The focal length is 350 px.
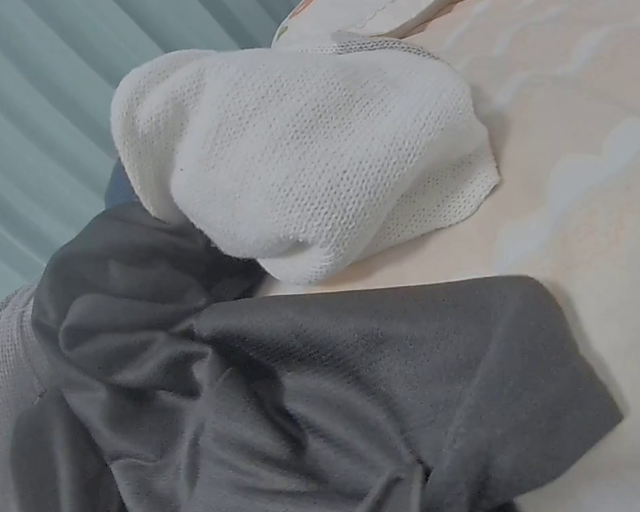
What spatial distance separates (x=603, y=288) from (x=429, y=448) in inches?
2.44

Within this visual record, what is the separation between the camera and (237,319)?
0.422 ft

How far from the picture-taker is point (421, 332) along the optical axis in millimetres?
89

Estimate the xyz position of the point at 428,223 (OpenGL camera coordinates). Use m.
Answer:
(0.040, 0.013, -0.128)

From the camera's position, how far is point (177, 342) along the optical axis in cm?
14.0

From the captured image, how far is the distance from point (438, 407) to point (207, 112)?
0.420 feet

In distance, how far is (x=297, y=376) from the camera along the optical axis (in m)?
0.12

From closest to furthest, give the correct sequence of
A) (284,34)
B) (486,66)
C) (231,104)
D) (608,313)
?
(608,313), (231,104), (486,66), (284,34)

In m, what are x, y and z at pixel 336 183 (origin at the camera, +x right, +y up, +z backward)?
(0.005, 0.024, -0.118)

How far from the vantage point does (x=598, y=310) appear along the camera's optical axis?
0.07 m

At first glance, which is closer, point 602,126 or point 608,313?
point 608,313

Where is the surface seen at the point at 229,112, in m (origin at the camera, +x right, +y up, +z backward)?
(-0.035, 0.052, -0.129)

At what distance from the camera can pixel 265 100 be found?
12.6 centimetres

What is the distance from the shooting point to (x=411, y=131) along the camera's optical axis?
0.375 ft

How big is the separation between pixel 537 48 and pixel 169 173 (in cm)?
20.9

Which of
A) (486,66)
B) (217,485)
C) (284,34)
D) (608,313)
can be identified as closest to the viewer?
(608,313)

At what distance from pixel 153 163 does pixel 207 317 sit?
66 millimetres

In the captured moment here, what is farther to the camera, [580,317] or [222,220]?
[222,220]

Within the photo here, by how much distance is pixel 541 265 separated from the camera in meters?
0.09

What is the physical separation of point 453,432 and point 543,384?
0.92 inches

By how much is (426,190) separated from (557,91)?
0.295 ft

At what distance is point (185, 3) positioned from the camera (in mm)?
1075
